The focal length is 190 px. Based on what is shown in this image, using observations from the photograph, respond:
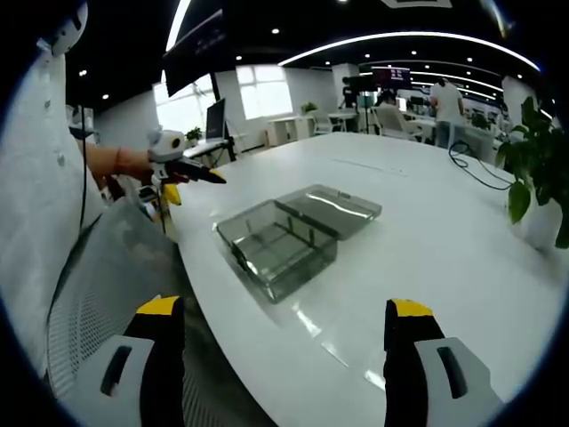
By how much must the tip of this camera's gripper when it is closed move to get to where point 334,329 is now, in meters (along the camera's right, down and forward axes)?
(0.048, 0.057, 0.044)

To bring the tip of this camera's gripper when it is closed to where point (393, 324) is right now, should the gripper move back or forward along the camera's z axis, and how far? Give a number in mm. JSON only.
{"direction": "back", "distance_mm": 56}

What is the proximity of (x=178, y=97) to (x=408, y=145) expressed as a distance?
498.8 cm

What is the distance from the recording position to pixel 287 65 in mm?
4435

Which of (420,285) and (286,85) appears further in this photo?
(286,85)

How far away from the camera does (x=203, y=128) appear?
13.330 feet

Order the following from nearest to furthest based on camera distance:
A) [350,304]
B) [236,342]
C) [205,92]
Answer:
[236,342], [350,304], [205,92]

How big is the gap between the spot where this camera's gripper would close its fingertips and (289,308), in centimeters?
9.1

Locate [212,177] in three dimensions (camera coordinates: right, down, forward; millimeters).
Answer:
(-165, -91, 399)

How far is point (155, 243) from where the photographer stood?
0.294 meters

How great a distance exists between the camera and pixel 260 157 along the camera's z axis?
870 mm

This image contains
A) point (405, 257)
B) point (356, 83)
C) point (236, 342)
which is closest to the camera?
point (236, 342)

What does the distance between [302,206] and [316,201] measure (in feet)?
0.107

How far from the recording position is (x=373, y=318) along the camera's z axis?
168mm

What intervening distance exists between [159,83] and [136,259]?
5268 mm

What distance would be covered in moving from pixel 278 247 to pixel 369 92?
4009mm

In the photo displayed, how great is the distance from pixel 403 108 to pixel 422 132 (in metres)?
0.558

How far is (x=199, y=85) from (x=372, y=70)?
401.7 centimetres

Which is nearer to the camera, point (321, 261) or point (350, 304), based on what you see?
point (350, 304)

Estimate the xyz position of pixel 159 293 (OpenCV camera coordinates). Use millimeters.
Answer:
(-179, 108, 209)

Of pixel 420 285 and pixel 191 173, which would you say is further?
pixel 191 173

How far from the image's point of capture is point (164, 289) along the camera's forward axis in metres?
0.226

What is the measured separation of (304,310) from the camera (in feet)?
0.652

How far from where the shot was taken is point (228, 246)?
25.8cm

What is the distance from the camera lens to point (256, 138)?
4.923 m

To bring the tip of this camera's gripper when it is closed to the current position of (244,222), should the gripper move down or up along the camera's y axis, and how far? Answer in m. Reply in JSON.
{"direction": "up", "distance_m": 0.052}

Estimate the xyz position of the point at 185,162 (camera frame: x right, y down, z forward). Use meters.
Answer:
(-0.229, -0.126, 0.375)
